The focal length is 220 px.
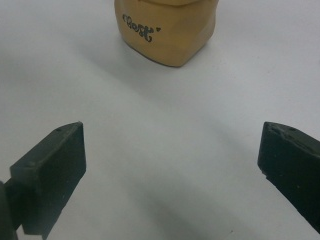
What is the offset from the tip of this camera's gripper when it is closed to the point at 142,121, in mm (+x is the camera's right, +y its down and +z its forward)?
(-17, -5, 49)

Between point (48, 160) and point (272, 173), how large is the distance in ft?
0.28

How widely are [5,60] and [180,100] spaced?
0.539 feet

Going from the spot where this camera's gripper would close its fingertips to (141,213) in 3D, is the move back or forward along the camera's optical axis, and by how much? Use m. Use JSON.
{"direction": "forward", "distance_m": 0.018}

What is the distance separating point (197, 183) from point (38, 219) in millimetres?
98

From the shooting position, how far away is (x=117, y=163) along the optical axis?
0.15m

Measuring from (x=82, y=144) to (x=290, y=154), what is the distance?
81 millimetres

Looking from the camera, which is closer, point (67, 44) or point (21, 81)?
point (21, 81)

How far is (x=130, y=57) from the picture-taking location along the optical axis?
0.631 feet

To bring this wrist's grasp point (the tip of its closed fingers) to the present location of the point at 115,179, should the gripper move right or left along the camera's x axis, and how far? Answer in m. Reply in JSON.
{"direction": "left", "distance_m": 0.033}

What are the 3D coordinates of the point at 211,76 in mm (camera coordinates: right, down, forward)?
(42, -36, 181)

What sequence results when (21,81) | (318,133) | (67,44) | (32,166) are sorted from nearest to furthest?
(32,166) < (318,133) < (21,81) < (67,44)

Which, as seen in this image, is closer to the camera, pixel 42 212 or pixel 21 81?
pixel 42 212

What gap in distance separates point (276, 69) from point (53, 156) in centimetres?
18.3

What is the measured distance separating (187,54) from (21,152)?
14.4 centimetres

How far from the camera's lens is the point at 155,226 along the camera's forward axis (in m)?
0.13

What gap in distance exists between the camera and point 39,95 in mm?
173

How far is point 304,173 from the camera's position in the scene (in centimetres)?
7.4

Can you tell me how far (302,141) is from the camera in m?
0.08

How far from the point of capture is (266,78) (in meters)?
0.18

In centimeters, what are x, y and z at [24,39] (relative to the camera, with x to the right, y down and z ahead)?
(-13.3, -7.9, 20.6)

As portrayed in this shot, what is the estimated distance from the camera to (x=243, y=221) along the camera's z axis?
129 millimetres

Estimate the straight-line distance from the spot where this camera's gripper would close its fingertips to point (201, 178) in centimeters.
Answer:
4.8

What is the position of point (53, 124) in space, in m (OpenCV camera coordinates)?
(-0.080, 0.003, 0.160)

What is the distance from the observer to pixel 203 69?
18.5 centimetres

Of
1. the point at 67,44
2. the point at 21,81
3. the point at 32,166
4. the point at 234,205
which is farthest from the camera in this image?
the point at 67,44

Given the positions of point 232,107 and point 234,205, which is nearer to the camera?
point 234,205
